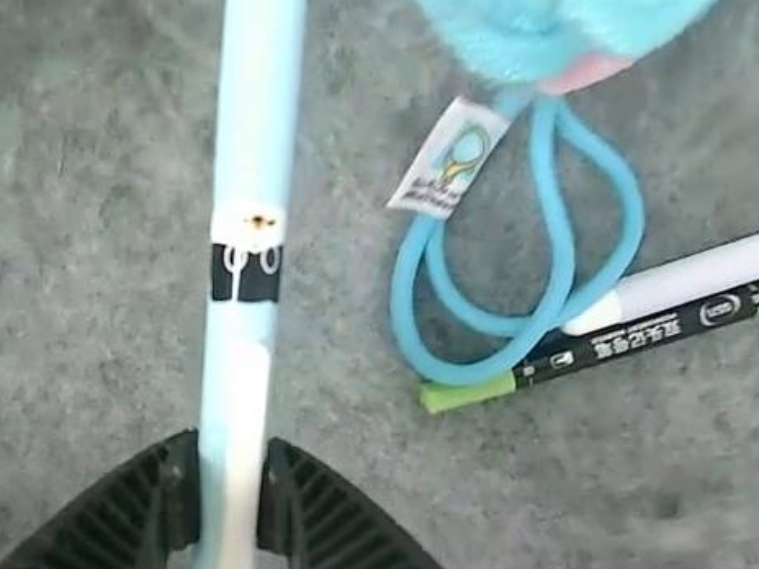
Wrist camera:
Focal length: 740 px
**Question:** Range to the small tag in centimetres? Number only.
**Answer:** 19.2

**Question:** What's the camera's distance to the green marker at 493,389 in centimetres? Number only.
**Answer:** 21.6

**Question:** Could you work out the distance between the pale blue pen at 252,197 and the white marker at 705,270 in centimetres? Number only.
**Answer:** 16.2

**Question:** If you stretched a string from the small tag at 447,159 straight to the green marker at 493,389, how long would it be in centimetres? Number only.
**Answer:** 6.9

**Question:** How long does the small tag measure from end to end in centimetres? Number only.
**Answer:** 3.1

